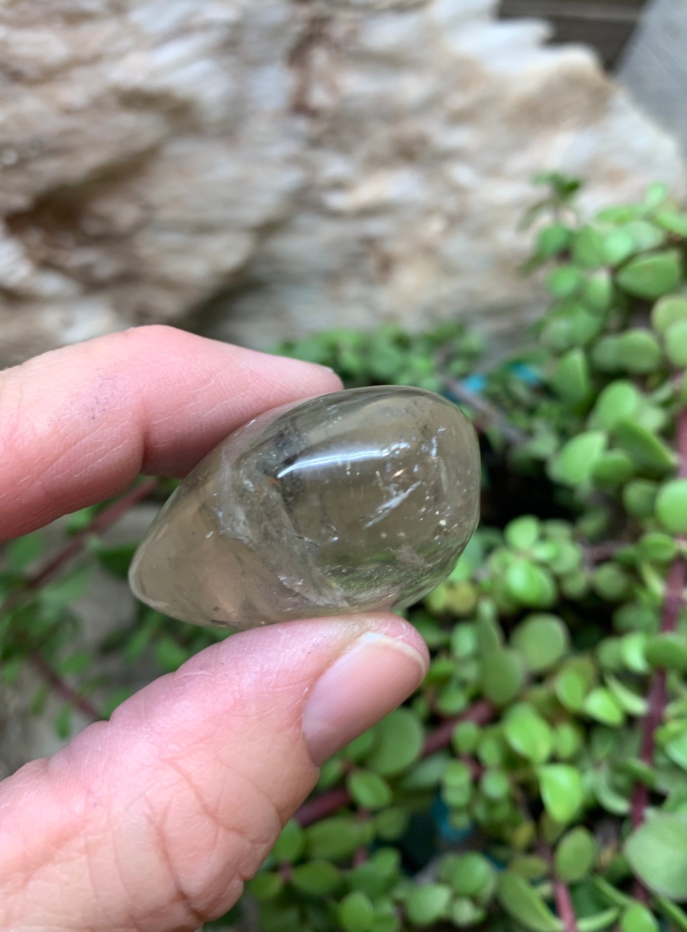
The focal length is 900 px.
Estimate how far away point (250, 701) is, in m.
0.138
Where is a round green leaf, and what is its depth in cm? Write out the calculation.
Pixel: (652, 274)
Opposite edges: (619, 284), (682, 264)
Size in the image = √((682 - 619)² + (284 - 264)²) = 66 px
Actual size ≈ 1.3 cm
Depth = focal length · actual size / size in the image = 900 · 1.3 / 66 = 17.7 cm
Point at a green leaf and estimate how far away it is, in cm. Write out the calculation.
Pixel: (337, 837)
Opposite edges: (306, 844), (372, 829)
Size in the image = √((372 - 306)² + (844 - 829)²) = 68 px
Actual size ≈ 1.2 cm
Depth = focal length · actual size / size in the image = 900 · 1.2 / 68 = 15.9 cm
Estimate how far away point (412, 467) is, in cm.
14.0
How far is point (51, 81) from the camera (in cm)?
19.2
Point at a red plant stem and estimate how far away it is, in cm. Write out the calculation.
Pixel: (428, 749)
Opposite edges: (297, 820), (491, 704)
Size in the image = √((491 - 297)² + (820 - 704)²) = 226 px
Actual size ≈ 4.4 cm
Depth = focal length · actual size / size in the image = 900 · 4.4 / 226 = 17.5 cm
